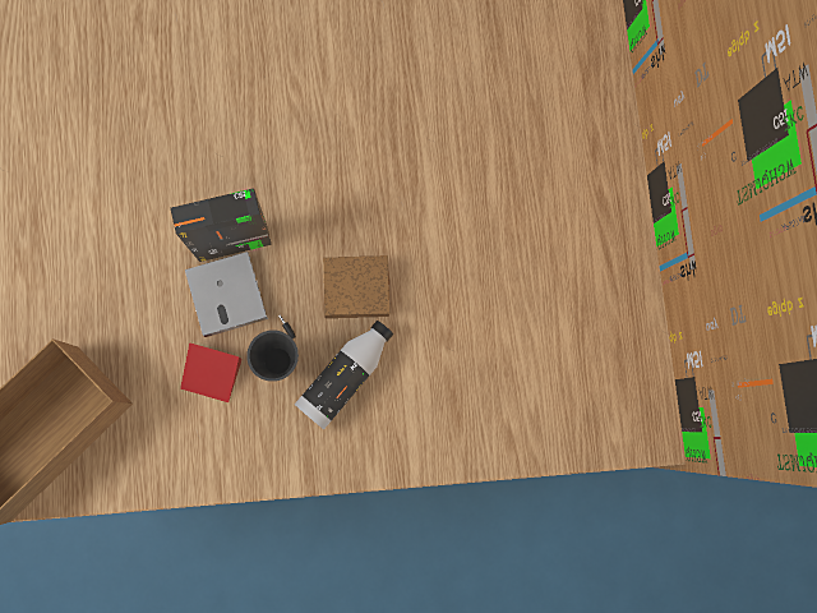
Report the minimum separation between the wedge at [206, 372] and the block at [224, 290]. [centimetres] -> 1.4 cm
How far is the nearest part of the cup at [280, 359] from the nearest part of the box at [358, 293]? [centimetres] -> 6.2 cm
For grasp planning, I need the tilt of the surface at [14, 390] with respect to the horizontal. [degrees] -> 90°
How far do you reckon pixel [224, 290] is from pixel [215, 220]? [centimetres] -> 16.0 cm
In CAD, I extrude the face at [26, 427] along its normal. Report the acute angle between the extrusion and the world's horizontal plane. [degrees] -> 90°
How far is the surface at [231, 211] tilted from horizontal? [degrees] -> 0°
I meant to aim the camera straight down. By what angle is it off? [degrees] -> 10°
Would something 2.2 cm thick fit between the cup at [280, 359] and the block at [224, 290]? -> yes
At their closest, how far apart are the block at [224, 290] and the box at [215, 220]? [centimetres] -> 0.6 cm
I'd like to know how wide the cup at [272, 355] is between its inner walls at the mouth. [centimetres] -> 5.8 cm
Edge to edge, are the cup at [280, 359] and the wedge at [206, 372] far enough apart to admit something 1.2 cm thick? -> yes
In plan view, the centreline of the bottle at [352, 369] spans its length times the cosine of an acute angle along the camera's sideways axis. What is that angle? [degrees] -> 50°
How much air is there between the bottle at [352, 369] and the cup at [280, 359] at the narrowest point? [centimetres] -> 3.2 cm
